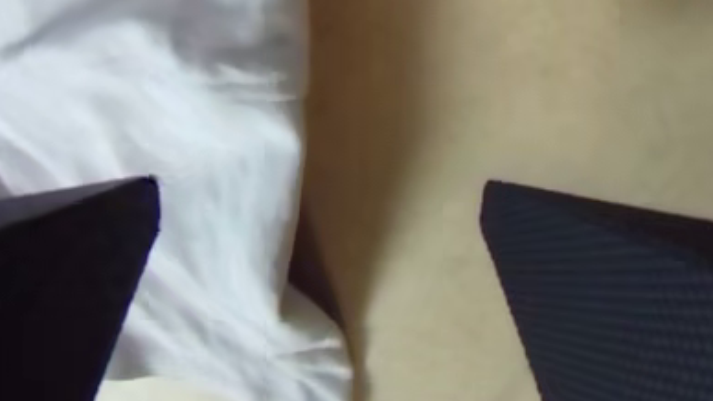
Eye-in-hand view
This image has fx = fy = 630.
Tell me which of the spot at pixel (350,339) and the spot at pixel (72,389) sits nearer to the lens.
The spot at pixel (72,389).

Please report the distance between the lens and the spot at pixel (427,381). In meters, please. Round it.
0.22m.

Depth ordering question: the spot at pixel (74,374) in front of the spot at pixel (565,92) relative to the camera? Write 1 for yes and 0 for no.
1

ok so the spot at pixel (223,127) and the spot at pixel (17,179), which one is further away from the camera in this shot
The spot at pixel (17,179).

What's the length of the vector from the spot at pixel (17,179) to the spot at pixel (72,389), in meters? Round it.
0.16m.

